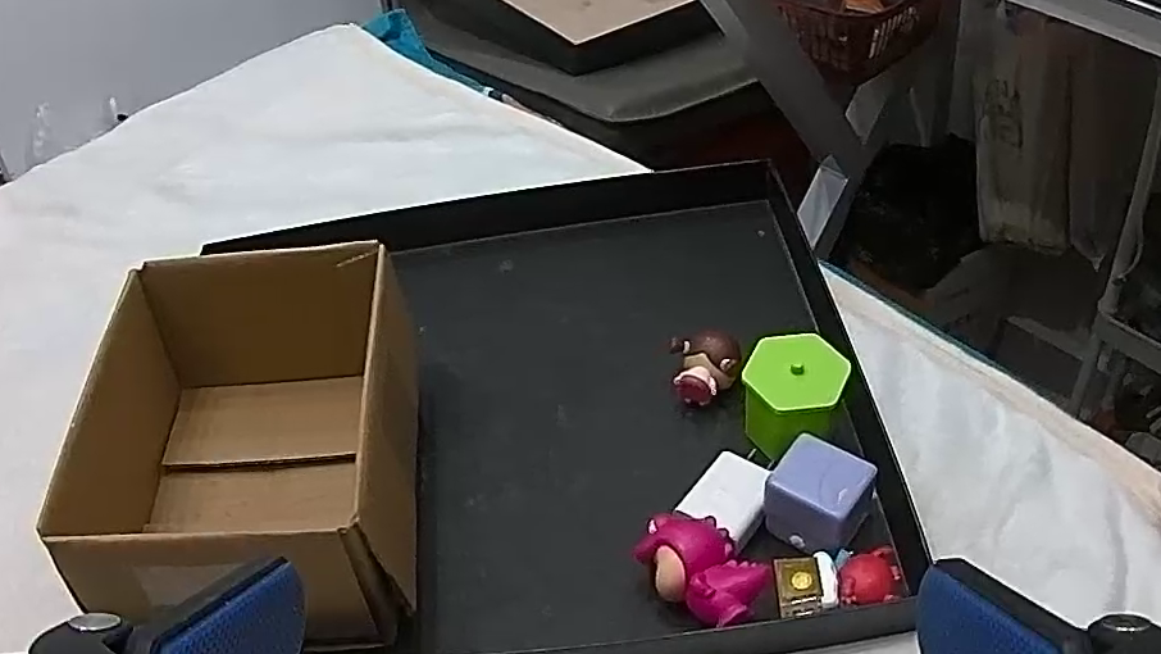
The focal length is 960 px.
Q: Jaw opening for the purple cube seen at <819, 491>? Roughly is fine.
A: 5cm
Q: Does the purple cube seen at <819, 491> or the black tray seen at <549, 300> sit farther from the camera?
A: the black tray
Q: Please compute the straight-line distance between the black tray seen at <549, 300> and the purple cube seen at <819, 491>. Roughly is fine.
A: 24cm
